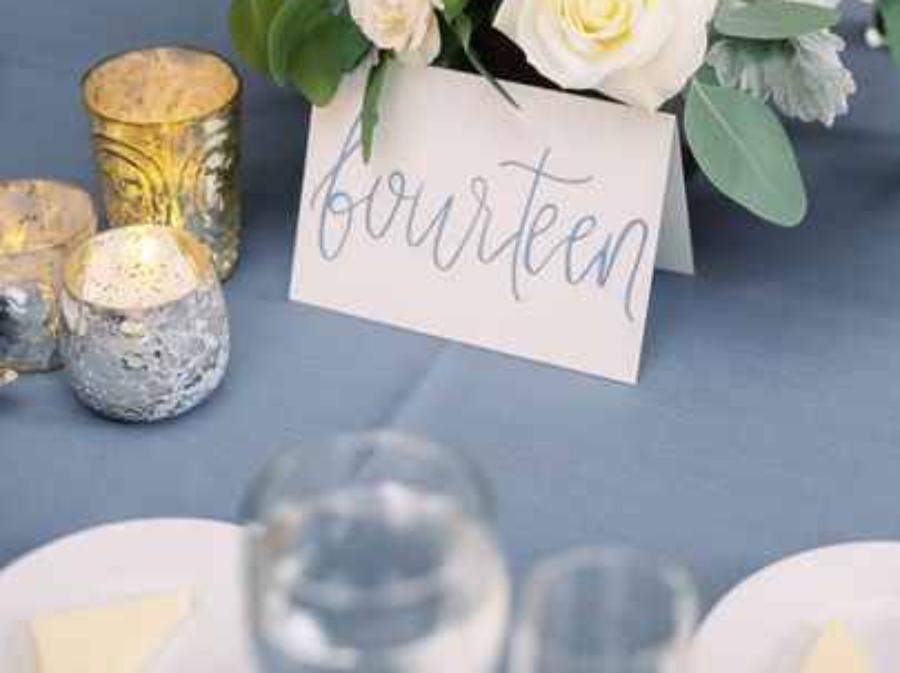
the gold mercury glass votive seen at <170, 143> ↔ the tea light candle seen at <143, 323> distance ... 0.1 metres
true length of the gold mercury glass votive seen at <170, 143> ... 0.1 metres
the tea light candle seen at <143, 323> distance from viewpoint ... 1.3 metres
